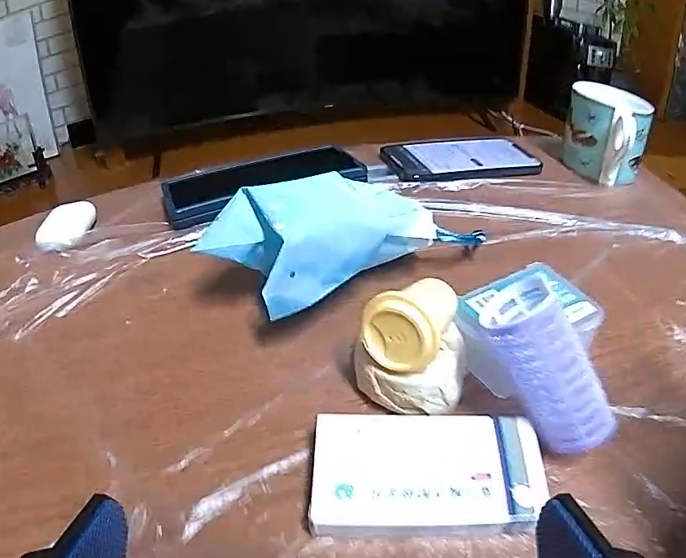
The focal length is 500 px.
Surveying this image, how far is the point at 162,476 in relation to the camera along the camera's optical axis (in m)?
0.19

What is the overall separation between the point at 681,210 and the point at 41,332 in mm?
537

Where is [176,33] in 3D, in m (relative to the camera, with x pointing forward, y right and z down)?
(1.063, -0.389, -0.609)

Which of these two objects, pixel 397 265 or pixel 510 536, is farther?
pixel 397 265

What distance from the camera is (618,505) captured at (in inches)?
7.00

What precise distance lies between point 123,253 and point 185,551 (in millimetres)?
227

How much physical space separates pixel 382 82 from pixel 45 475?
1.31 meters

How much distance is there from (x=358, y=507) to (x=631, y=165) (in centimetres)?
41.6

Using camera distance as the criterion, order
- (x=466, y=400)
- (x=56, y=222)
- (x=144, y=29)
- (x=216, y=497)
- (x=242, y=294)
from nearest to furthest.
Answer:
(x=216, y=497)
(x=466, y=400)
(x=242, y=294)
(x=56, y=222)
(x=144, y=29)

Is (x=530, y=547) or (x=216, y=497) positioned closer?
(x=530, y=547)

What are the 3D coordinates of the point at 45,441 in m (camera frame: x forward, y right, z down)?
(0.206, -0.147, 0.075)

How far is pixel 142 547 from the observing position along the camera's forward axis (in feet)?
0.54

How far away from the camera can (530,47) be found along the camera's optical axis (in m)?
1.47

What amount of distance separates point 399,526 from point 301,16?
4.073ft

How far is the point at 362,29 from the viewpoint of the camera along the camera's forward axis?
3.953ft

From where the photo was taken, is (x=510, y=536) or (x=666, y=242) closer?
(x=510, y=536)

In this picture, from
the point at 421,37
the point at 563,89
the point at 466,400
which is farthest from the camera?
the point at 563,89

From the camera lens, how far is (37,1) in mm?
1145

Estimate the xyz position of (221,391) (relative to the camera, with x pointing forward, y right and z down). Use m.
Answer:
(0.233, -0.059, 0.053)

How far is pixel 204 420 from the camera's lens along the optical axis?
0.22 m

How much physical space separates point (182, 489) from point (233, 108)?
3.910ft

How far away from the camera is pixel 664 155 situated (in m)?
1.52

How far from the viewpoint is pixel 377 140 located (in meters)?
1.26
